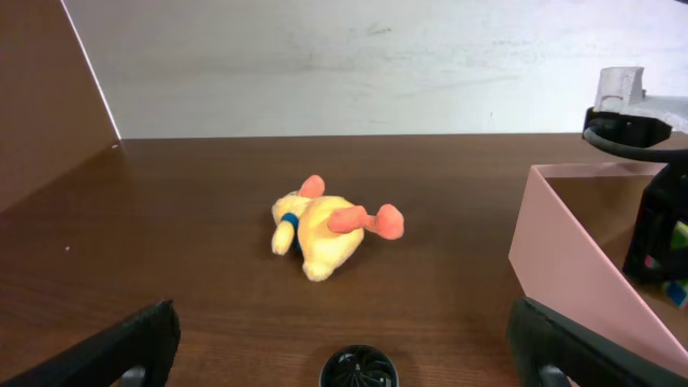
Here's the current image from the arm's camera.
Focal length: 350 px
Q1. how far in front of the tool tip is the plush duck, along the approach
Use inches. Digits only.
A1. 8.0

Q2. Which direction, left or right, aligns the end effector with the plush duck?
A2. left

